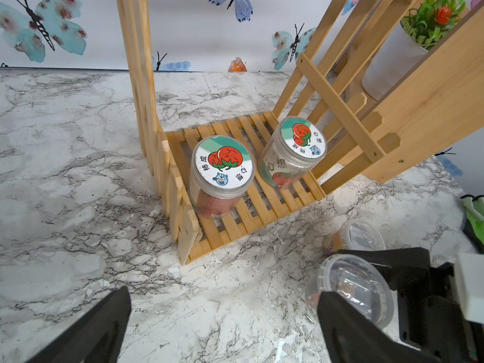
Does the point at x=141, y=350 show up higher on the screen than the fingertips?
no
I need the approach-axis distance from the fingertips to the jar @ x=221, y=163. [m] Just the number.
0.178
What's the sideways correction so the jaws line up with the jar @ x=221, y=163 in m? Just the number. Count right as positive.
-0.002
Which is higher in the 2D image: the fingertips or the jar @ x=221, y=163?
the jar @ x=221, y=163
